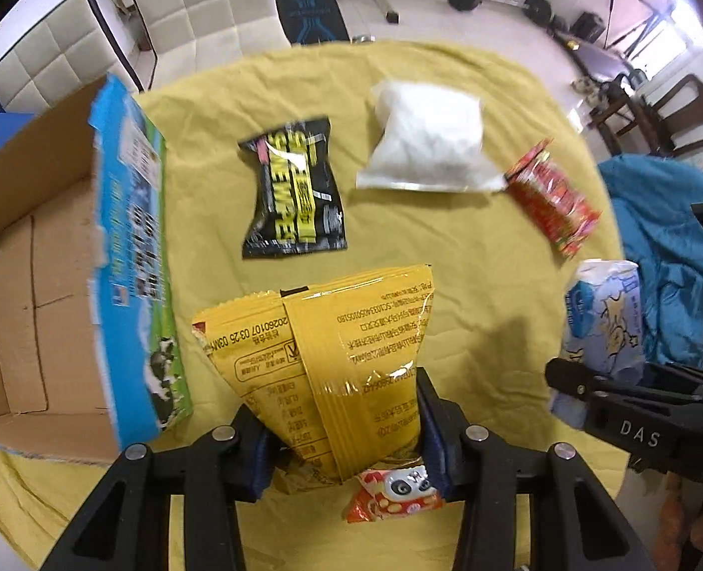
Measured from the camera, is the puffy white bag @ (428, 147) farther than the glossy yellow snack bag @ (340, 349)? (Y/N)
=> Y
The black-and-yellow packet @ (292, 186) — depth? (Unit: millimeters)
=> 232 millimeters
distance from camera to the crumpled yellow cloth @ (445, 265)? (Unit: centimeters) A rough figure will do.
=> 24 centimeters
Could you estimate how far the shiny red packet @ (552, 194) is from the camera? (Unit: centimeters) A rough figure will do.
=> 24 centimeters
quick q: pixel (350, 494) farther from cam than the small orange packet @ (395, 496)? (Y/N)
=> Y
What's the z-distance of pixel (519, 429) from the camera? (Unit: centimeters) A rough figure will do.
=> 23 centimeters
